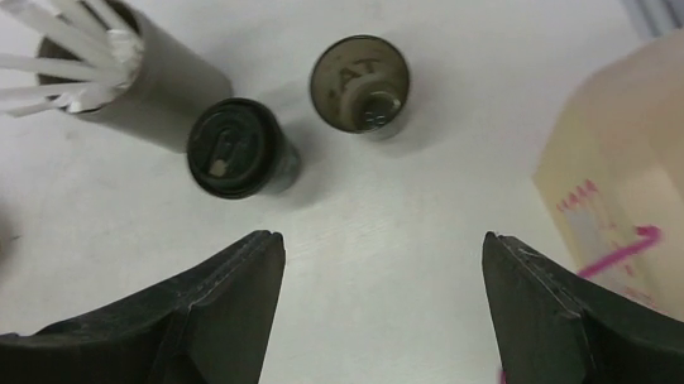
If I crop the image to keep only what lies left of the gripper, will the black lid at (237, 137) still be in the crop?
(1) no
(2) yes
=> (2)
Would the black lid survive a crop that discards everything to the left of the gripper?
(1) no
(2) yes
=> (1)
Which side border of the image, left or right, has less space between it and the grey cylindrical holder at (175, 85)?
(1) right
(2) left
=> (2)
